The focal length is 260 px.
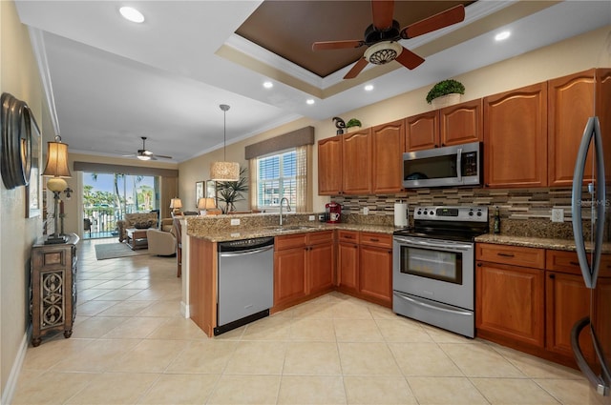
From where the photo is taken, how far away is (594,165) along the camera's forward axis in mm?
1218

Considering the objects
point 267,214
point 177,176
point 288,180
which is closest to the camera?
point 267,214

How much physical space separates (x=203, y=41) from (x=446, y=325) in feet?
11.1

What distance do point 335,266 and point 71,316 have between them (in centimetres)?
274

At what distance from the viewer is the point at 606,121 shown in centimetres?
111

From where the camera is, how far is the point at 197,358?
2.03 metres

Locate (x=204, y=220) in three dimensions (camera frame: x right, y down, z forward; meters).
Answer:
(-1.10, 0.20, 2.81)

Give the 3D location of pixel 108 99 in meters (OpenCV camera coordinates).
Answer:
(-3.16, -1.65, 4.12)

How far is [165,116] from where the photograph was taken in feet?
16.2

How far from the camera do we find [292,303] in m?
3.02

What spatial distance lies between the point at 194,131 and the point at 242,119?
5.16 ft

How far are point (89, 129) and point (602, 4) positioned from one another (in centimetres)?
800

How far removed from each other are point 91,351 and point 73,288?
2.12 feet

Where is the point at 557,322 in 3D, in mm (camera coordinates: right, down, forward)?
(1848, 884, 1893)

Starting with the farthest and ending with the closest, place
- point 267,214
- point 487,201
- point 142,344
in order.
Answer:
1. point 267,214
2. point 487,201
3. point 142,344

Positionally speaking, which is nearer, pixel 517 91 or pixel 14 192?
pixel 14 192

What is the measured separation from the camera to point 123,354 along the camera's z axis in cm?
207

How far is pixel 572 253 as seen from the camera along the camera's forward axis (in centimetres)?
181

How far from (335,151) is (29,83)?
10.7 feet

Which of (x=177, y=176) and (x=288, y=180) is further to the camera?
(x=177, y=176)

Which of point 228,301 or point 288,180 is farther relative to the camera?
point 288,180

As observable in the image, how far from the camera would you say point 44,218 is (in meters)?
4.27

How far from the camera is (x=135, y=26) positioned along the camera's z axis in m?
2.08
